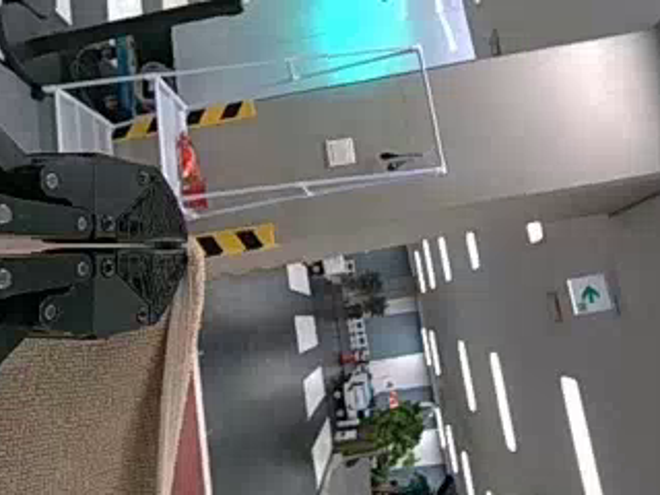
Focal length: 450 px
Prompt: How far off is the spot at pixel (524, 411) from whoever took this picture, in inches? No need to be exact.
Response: 201 in.

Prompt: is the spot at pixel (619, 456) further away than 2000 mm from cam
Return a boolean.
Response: True

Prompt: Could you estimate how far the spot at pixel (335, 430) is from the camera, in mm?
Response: 8760 mm.

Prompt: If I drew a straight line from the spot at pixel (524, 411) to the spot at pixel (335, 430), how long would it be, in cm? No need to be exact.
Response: 456 cm.

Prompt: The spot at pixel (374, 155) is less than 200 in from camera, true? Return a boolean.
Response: True

